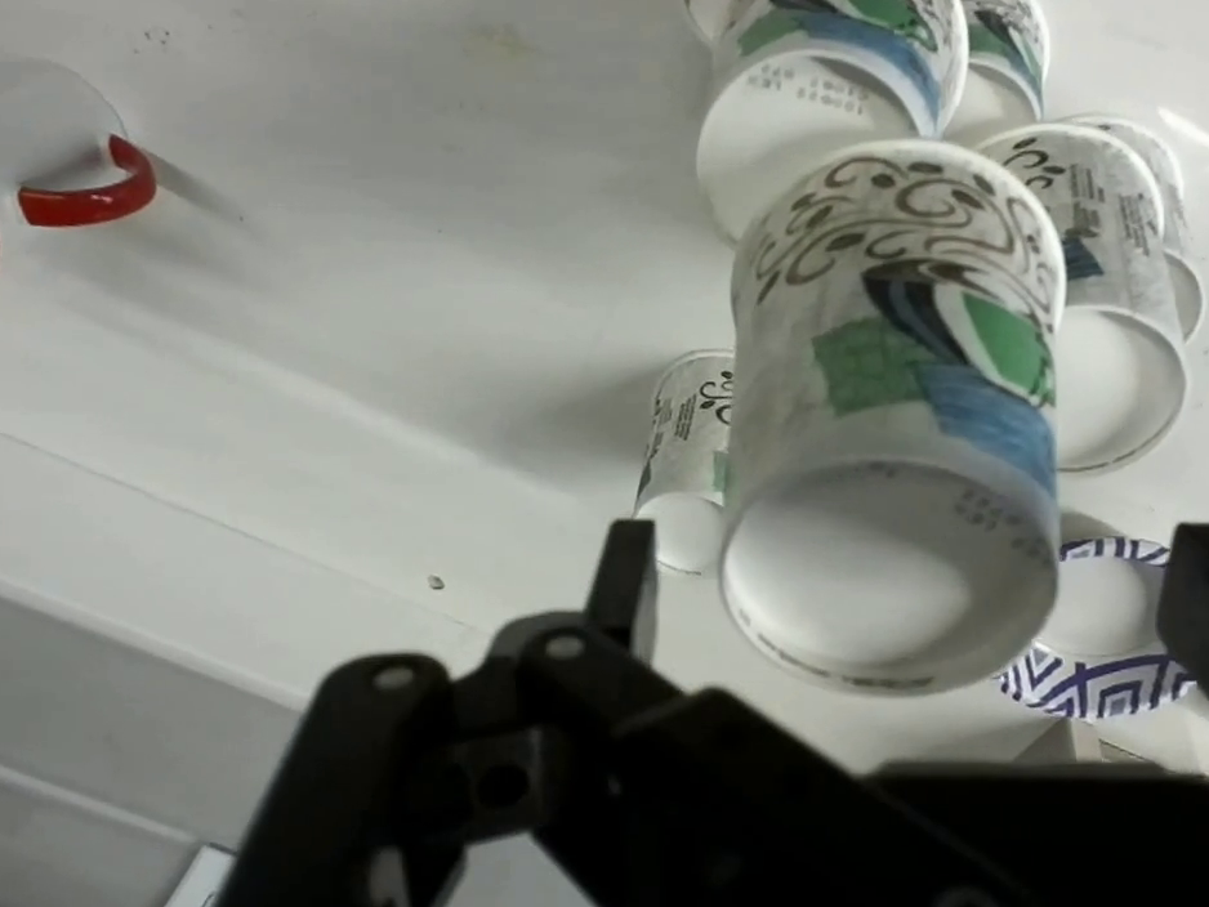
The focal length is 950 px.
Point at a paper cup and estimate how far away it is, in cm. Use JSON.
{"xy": [891, 568], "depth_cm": 19.5}
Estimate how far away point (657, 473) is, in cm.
47.8
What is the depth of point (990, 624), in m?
0.200
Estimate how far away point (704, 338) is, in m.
0.534
